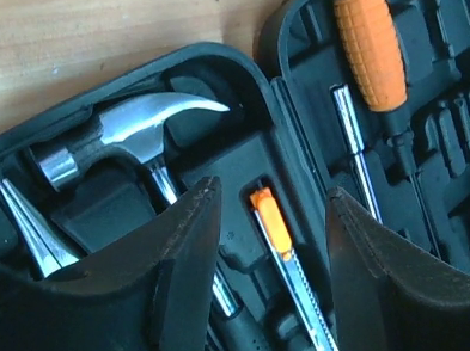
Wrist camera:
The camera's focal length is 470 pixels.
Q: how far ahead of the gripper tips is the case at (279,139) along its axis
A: approximately 4.4cm
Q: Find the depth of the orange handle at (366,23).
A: approximately 22.0cm
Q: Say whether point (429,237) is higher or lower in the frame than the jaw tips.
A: lower
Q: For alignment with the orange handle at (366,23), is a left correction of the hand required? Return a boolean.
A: false
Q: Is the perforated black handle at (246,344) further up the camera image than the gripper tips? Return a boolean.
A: false
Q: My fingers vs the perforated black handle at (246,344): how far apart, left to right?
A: left: 1.1cm
